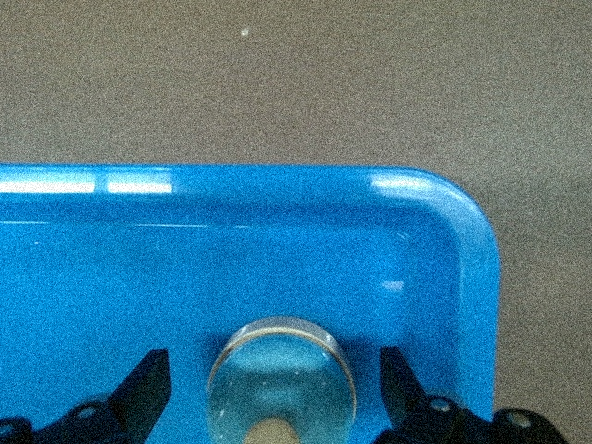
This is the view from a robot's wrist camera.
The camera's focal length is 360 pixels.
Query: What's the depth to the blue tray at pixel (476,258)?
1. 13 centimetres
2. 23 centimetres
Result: 1
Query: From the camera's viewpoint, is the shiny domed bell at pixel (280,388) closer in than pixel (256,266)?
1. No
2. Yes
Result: 2
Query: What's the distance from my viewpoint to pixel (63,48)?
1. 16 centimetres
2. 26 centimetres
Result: 1
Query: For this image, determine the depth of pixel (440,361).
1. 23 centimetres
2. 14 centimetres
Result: 2
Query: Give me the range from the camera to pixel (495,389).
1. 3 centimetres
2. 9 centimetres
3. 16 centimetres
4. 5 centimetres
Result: 3
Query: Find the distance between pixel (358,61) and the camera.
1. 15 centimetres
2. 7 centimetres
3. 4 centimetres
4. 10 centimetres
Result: 1
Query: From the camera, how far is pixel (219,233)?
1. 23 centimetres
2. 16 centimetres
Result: 2
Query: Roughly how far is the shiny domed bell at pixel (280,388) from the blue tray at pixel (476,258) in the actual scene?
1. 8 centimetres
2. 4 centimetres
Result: 1
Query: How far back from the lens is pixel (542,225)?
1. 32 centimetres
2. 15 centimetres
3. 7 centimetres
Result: 2
